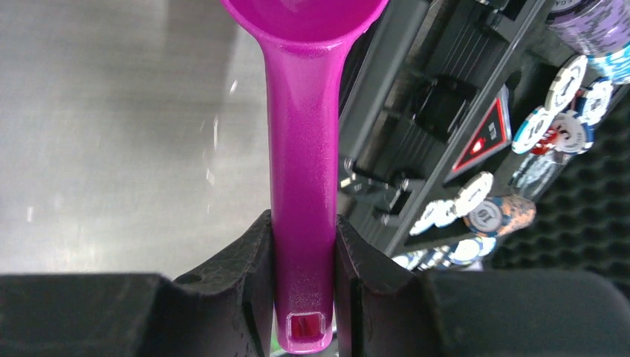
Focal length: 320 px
depth to the surface at x=565, y=208: 32.7cm.
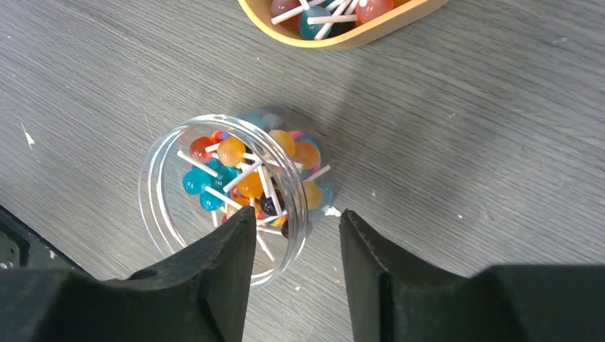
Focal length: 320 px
depth to the surface at x=602, y=317: 3.1cm.
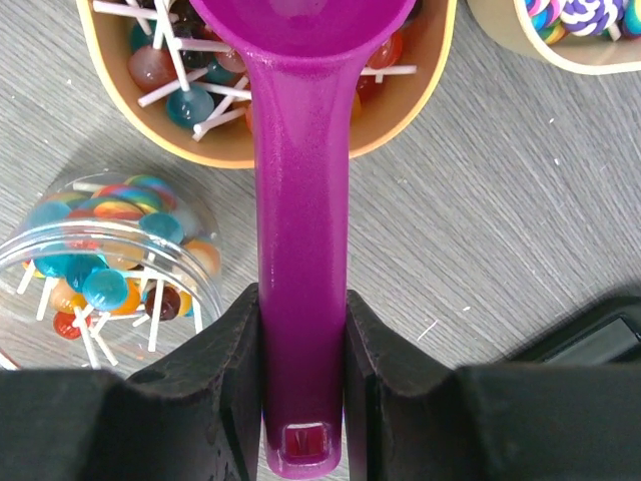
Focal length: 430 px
depth to the surface at x=199, y=26: 13.1cm.
